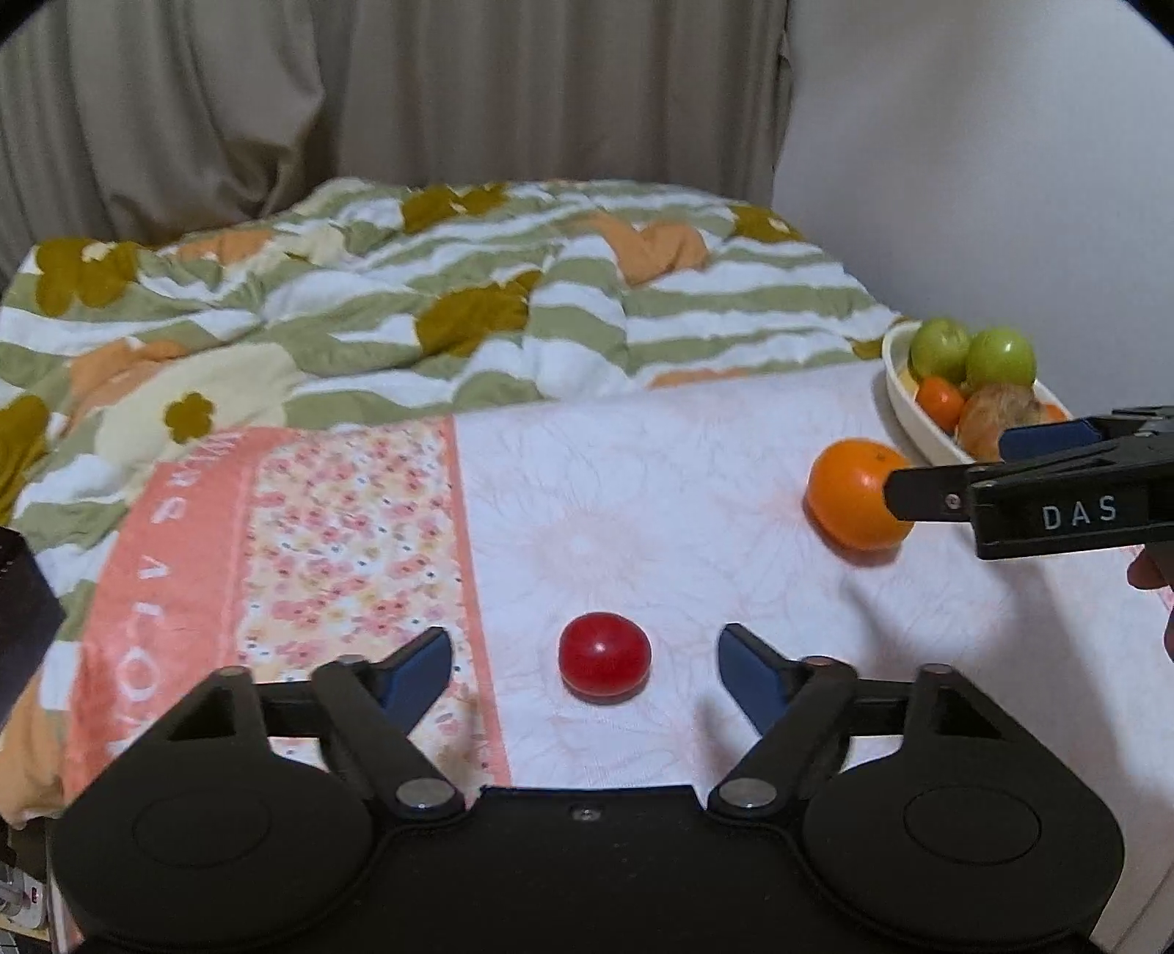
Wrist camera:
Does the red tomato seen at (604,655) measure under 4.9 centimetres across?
Yep
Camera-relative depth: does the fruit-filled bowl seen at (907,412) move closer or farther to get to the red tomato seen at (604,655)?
Closer
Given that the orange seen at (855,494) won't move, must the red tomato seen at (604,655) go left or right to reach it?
Right
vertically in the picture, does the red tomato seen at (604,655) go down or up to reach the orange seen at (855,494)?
Up
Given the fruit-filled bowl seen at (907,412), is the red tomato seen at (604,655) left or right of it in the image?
Left
